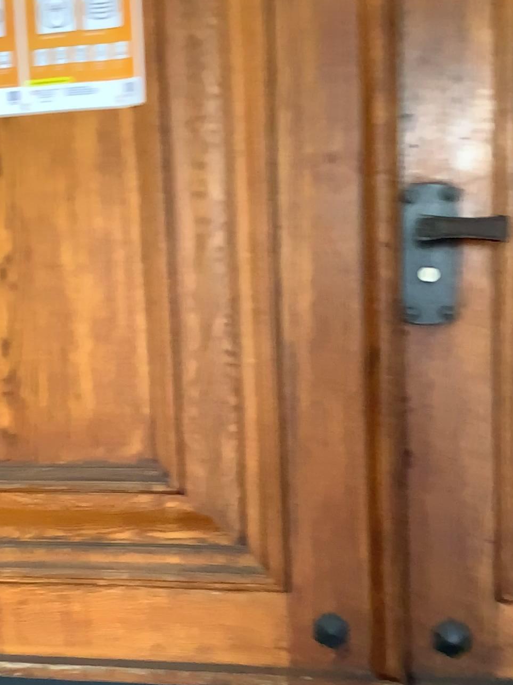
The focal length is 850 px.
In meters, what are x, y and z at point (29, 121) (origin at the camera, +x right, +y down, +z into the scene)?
(-0.39, -0.37, 1.47)

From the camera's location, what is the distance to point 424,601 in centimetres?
141

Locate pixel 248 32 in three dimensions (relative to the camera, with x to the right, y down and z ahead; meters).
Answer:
(-0.01, -0.49, 1.38)

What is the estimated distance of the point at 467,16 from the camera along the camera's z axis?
1.32 m

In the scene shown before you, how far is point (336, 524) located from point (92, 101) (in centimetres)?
82

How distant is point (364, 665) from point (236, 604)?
24 centimetres

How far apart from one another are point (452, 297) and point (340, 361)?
207 mm

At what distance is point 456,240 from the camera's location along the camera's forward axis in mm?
1355

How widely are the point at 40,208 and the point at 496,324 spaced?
0.79 meters

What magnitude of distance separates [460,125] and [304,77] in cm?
26

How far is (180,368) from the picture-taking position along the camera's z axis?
144 centimetres

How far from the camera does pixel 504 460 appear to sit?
1364 millimetres

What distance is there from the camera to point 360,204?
137cm

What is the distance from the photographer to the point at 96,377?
4.85 ft

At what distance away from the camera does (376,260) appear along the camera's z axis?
138 centimetres

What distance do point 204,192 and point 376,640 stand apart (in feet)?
2.66

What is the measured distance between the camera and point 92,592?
1510mm

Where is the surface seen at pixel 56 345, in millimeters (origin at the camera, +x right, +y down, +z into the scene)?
(-350, 5, 1488)
